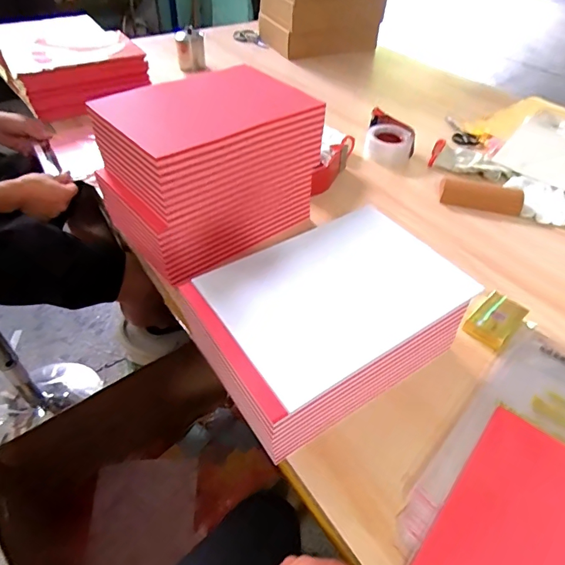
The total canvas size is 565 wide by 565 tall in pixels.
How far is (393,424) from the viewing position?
1.658 feet

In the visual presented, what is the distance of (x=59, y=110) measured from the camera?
97.5cm

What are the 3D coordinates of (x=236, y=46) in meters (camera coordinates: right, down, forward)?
(-0.158, -0.819, 1.469)

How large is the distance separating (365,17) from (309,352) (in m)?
1.300

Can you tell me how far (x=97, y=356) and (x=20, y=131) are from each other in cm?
75.4

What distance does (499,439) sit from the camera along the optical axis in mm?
478

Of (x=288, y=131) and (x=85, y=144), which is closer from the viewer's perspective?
(x=288, y=131)

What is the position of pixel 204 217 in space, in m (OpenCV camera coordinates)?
(-0.113, -0.095, 0.617)

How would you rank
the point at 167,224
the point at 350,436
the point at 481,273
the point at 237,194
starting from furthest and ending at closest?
the point at 481,273 > the point at 237,194 > the point at 167,224 > the point at 350,436

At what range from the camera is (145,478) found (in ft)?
3.485

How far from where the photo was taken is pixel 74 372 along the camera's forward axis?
1375 millimetres

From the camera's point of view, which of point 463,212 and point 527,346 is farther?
point 463,212

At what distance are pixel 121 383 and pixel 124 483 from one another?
0.322m

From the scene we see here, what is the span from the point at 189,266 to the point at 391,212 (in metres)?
0.405

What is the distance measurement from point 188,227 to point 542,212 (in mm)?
670

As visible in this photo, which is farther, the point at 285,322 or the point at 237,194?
the point at 237,194

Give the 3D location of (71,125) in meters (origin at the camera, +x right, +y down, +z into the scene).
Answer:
(-0.484, -0.360, 0.971)

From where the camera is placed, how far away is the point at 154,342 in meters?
1.228

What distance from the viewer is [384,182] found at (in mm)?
882

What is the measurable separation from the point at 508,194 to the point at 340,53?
34.31 inches

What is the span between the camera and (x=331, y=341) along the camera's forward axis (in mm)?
503

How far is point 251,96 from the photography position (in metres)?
0.782

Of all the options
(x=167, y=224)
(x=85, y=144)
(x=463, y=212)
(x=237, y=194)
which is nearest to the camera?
(x=167, y=224)
